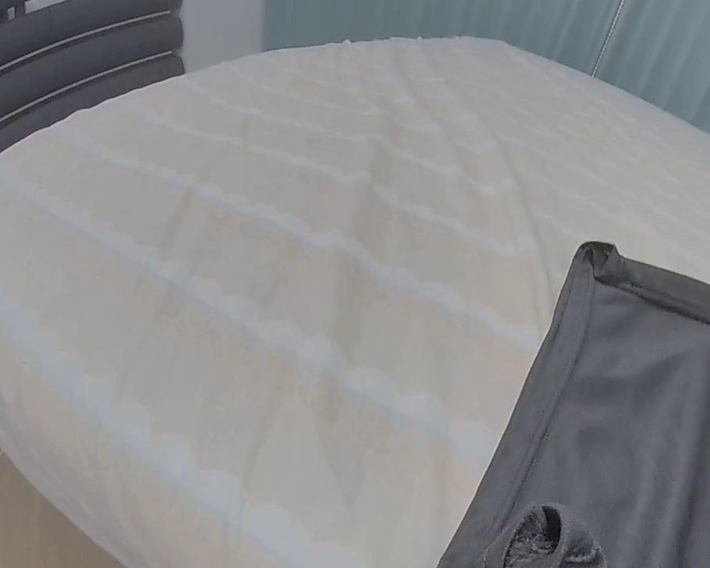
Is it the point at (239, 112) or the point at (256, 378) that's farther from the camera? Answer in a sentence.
Of the point at (239, 112) and the point at (256, 378), the more remote from the camera is the point at (239, 112).
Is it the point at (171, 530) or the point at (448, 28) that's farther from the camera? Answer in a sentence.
Of the point at (171, 530) and the point at (448, 28), the more remote from the camera is the point at (448, 28).
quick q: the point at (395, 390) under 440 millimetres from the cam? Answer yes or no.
Yes
